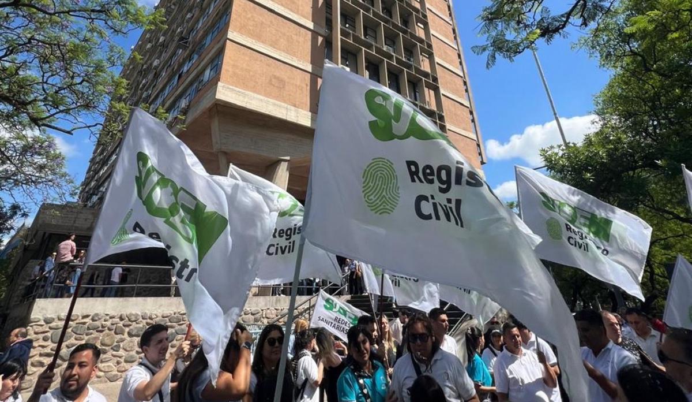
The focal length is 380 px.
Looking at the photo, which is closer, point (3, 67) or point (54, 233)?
point (3, 67)

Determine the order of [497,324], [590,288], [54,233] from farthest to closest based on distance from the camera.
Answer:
1. [590,288]
2. [54,233]
3. [497,324]

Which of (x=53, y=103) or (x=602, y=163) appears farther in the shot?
(x=602, y=163)

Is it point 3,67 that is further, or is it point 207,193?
point 3,67

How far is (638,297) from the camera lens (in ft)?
14.6

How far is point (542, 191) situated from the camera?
5.01 meters

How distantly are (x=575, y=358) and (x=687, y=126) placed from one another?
11853 millimetres

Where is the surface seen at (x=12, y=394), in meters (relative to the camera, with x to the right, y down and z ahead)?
(-2.36, 1.37, 2.70)

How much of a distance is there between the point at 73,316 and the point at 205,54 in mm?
11770

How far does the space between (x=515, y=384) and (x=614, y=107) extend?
536 inches

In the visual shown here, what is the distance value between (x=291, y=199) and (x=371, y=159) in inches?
133

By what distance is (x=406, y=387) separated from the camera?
287 centimetres

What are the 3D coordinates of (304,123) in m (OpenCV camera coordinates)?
(-1.68, -3.10, 15.36)

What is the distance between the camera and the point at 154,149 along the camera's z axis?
3.27 metres

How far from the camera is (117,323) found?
8836 millimetres

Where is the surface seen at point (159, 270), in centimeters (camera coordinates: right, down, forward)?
(-741, 276, 1514)

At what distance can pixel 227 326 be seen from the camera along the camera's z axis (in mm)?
2490

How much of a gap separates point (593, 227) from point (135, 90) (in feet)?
120

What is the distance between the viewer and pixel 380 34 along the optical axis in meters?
20.4

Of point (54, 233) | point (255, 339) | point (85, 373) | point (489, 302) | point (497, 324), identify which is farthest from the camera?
point (54, 233)

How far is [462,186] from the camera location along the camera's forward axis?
2.57 m

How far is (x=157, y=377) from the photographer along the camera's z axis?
2.73 metres

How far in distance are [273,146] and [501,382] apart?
12524 millimetres
